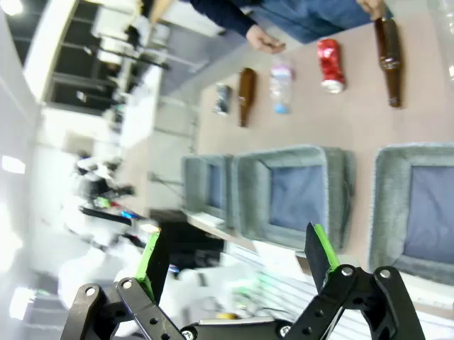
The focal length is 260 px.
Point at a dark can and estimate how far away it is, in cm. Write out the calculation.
Pixel: (221, 99)
Edge pixels: (222, 115), (224, 85)
Span in pixels = √((224 - 222)² + (115 - 85)²) = 30 px
True span ≈ 11.1 cm
Depth = focal length · true span / span in pixels = 260 · 11.1 / 30 = 96.2 cm
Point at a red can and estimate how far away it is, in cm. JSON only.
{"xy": [330, 65], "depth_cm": 51.9}
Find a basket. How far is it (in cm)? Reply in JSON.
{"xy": [386, 205], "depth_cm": 38.9}
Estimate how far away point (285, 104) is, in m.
0.674
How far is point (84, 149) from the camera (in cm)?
478.4
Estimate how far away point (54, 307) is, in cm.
306.0
